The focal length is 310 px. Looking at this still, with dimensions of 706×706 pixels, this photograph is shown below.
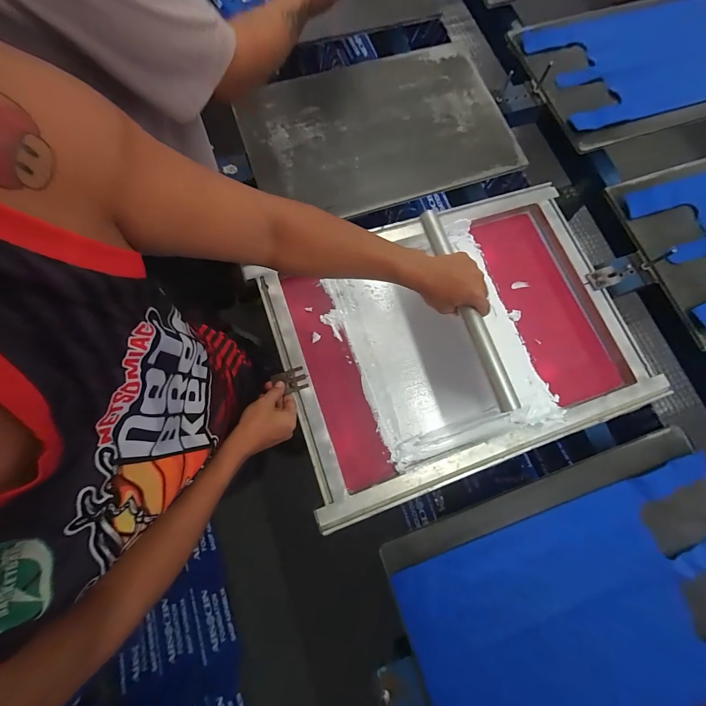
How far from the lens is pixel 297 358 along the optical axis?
0.540 m

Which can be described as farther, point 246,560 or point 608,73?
point 246,560

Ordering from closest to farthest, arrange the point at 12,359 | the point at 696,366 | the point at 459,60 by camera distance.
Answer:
the point at 12,359, the point at 696,366, the point at 459,60

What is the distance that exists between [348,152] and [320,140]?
71mm

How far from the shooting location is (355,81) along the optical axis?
72.6 centimetres

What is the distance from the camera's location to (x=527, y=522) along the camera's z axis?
565 mm

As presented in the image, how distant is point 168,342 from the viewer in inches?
10.69

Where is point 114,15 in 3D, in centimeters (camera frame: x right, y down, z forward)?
(-24.9, -35.2, 32.5)

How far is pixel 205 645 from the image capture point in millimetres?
1148

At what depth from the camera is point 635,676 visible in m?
0.481

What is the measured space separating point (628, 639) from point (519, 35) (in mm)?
1334

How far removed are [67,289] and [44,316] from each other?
1.9cm

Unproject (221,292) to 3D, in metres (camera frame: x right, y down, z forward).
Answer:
(-0.457, -0.209, 1.076)

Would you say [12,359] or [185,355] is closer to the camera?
[12,359]

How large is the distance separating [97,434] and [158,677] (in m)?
1.509

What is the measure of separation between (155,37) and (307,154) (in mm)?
378

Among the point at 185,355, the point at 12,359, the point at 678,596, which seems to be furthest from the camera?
the point at 678,596

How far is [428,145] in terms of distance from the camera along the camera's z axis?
2.434ft

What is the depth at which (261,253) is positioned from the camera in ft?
1.120

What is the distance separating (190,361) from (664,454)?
79.4 centimetres

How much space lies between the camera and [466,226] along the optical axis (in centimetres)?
64.7

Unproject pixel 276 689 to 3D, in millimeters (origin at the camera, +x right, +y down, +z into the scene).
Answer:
(-286, 1263, 1159)

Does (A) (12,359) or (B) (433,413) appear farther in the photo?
(B) (433,413)
